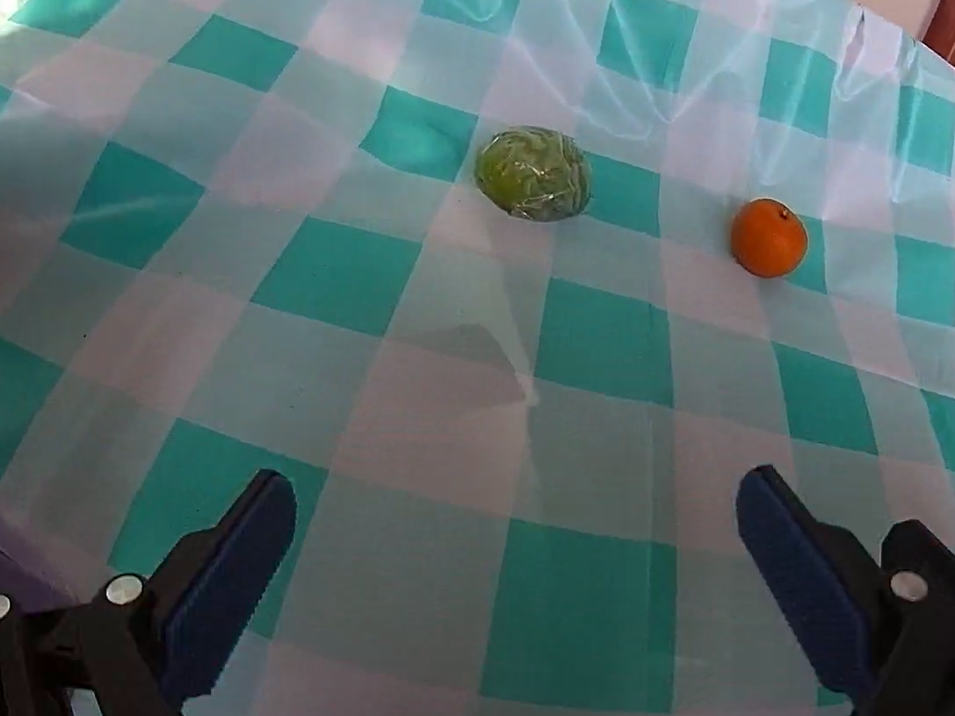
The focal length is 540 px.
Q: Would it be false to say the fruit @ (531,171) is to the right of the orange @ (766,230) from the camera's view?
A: Yes.
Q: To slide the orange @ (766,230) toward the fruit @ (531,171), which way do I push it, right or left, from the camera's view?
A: Left.
